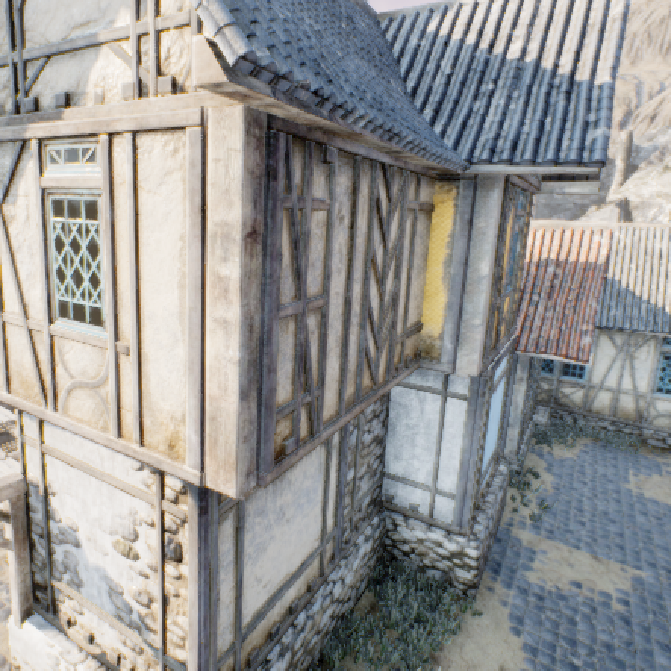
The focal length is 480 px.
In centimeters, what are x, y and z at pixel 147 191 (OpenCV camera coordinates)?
(-153, -117, 376)

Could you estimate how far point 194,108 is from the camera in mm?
3347

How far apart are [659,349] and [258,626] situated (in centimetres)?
1427

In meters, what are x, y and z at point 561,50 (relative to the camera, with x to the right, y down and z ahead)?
(3.20, -4.09, 7.13)

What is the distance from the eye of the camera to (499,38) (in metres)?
7.71

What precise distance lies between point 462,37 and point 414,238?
3904 millimetres

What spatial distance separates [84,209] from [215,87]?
2320mm

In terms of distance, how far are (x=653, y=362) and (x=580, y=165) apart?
38.0 ft

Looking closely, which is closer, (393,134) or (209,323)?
(209,323)

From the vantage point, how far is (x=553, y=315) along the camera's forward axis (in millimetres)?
12299

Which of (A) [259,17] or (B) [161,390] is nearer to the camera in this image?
(A) [259,17]

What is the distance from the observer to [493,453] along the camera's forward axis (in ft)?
33.8

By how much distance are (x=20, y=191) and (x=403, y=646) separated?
7.92m

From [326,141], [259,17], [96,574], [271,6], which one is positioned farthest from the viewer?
[96,574]

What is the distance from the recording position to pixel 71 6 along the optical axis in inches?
154

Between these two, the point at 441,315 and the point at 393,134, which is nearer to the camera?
the point at 393,134

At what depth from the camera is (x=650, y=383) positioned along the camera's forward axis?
1546 centimetres

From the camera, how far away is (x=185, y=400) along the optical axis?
400 centimetres

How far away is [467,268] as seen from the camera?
24.2ft

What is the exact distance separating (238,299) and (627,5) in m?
7.52

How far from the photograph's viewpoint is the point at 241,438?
12.6ft

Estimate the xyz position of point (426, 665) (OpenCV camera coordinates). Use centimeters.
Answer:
(127, 475, 735)

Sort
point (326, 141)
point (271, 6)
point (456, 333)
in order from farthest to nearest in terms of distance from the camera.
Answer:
point (456, 333)
point (326, 141)
point (271, 6)
